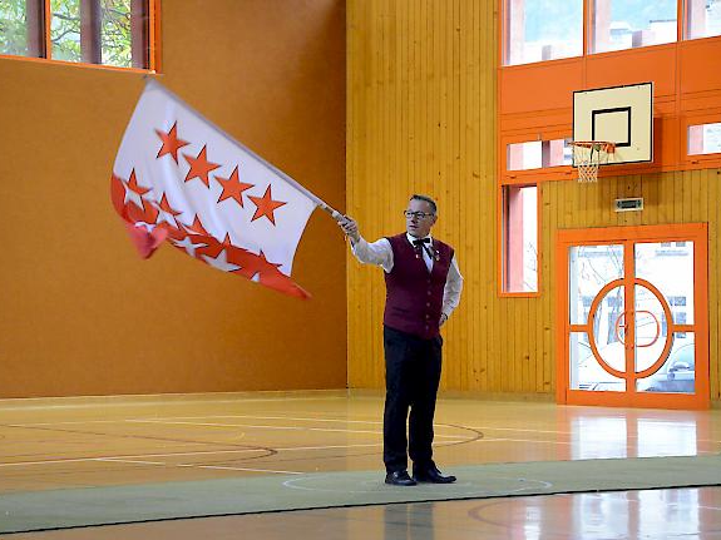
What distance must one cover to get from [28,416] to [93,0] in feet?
21.0

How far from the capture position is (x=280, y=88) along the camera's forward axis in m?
21.8

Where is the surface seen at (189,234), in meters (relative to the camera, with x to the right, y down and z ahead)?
(-1.08, -0.22, 8.35)

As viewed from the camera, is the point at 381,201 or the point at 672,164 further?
the point at 381,201

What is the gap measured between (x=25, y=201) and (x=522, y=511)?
1355 centimetres

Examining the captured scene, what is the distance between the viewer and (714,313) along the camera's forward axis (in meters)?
18.3

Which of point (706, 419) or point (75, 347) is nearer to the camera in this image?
point (706, 419)

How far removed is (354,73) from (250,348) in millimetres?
5051

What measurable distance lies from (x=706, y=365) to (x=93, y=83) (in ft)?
32.2

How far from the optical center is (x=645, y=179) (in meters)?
19.0

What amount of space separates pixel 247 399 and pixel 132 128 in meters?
13.1

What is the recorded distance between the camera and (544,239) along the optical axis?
20.1 metres

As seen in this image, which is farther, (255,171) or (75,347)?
(75,347)

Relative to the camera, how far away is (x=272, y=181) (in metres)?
8.69

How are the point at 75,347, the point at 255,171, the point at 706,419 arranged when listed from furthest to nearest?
the point at 75,347 > the point at 706,419 > the point at 255,171

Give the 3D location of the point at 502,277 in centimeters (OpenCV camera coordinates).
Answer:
(220, 12, 2051)

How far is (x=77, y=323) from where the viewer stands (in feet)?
64.0

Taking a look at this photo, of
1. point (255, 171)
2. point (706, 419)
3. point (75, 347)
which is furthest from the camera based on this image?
point (75, 347)

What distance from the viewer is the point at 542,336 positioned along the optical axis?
65.7 feet

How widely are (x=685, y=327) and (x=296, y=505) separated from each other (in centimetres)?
1219

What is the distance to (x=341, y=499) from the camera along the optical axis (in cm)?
769

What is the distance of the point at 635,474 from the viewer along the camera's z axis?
9.25 metres

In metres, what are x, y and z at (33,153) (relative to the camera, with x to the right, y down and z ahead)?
(-4.78, -1.70, 19.27)
